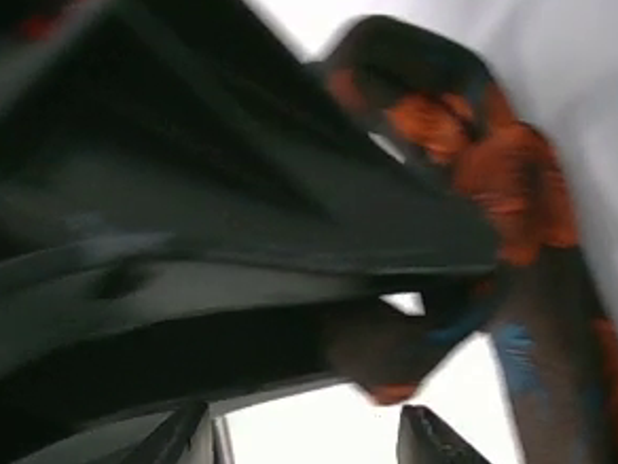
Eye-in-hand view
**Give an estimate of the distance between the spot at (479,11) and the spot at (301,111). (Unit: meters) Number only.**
0.08

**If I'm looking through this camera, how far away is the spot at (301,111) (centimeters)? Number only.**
16

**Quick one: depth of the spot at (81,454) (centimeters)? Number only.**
14

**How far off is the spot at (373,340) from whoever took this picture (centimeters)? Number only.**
16

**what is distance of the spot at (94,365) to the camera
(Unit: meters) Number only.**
0.15

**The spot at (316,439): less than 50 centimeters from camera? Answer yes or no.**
Yes.

